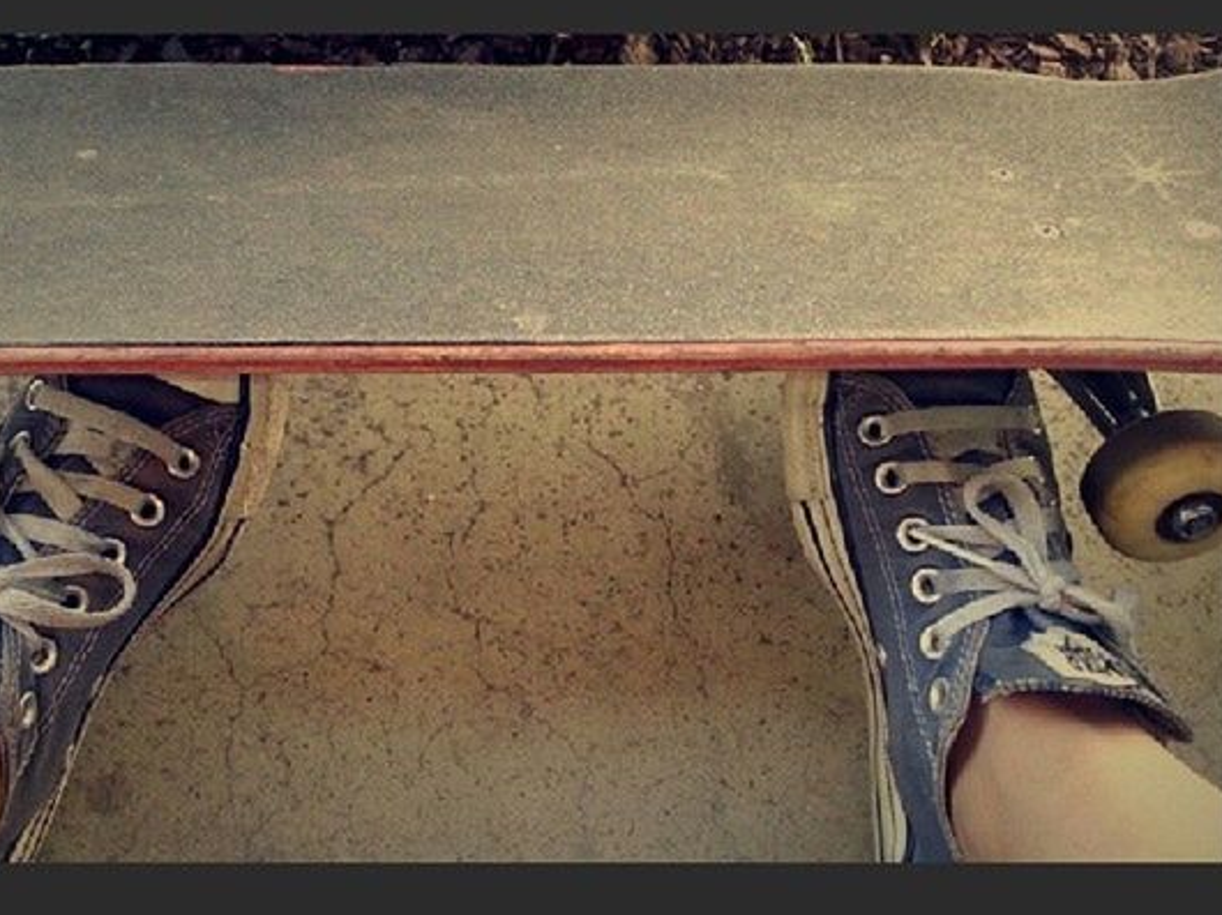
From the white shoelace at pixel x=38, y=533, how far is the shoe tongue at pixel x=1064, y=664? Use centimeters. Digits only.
33.5
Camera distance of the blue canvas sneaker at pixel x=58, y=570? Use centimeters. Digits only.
100.9
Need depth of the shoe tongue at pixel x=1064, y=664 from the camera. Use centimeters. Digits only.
94.8
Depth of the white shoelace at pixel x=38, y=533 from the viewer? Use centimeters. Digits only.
101.8
